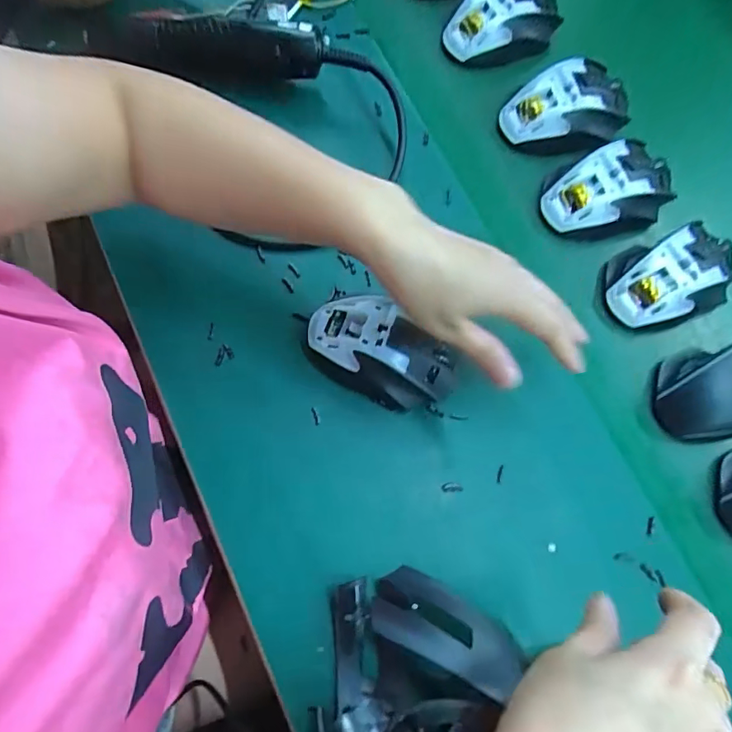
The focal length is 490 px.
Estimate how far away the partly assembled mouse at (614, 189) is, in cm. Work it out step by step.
Opposite edges: (540, 195), (674, 194)
Real size ≈ 11.5 cm
Apparent size = sqrt((674 - 540)^2 + (195 - 194)^2) = 134 px
Distance from the camera = focal length * real size / apparent size = 490 * 11.5 / 134 = 42.1 cm
